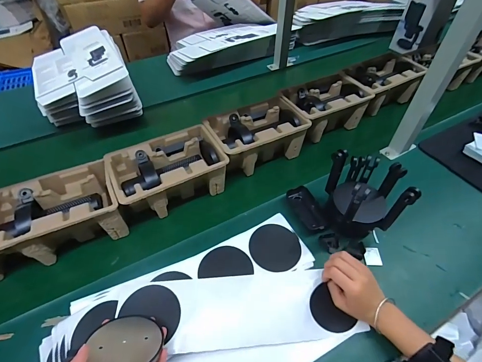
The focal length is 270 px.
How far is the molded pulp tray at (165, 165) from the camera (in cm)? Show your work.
Opposite edges: (114, 193), (226, 155)
Actual span ~ 25.7 cm
Span in the image = sqrt((226 - 114)**2 + (193 - 155)**2) = 118 px
Distance = focal length * actual span / span in the image = 270 * 25.7 / 118 = 58.8 cm
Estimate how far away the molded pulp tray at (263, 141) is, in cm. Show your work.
Opposite edges: (221, 149), (304, 116)
Actual span ~ 22.1 cm
Span in the image = sqrt((304 - 221)**2 + (149 - 116)**2) = 89 px
Distance = focal length * actual span / span in the image = 270 * 22.1 / 89 = 67.0 cm
